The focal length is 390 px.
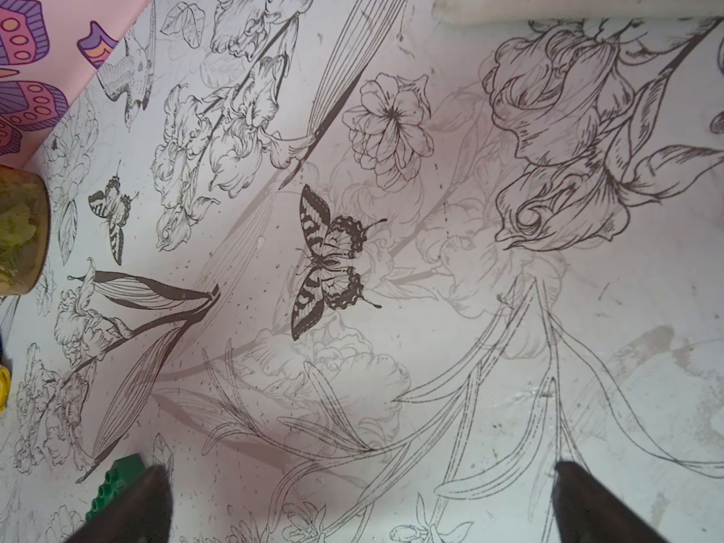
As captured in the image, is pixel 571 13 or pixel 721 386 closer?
pixel 721 386

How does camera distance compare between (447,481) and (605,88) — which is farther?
(447,481)

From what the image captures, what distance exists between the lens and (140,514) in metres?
0.084

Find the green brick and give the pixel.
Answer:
(116, 482)

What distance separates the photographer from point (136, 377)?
13.53 inches

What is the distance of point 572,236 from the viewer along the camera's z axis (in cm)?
16.9

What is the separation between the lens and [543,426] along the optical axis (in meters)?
0.172

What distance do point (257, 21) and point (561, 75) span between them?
0.711 feet

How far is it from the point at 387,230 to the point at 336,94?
0.089 m

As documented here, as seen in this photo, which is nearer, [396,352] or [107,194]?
[396,352]

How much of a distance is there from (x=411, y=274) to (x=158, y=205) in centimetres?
24.7

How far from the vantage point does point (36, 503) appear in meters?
0.433

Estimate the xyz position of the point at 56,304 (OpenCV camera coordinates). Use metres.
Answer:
(-0.339, 0.034, 0.432)

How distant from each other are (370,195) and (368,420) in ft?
0.387

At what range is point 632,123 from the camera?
159 millimetres

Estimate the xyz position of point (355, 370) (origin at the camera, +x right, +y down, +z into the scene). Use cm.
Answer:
(-0.4, 5.2, 22.5)

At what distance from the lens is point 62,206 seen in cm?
43.8

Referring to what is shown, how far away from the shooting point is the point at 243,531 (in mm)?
266
